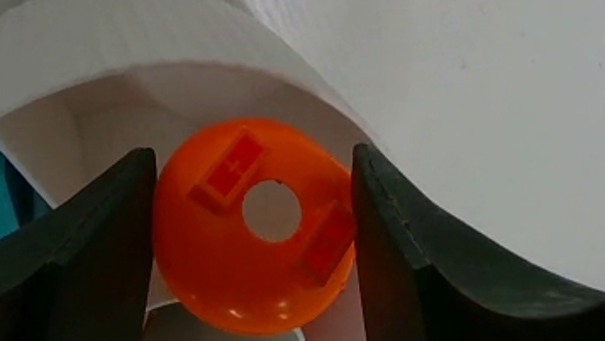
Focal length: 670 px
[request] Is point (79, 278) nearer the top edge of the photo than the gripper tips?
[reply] no
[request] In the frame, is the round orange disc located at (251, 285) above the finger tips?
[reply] no
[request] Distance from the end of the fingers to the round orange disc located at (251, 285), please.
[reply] 0.030 metres
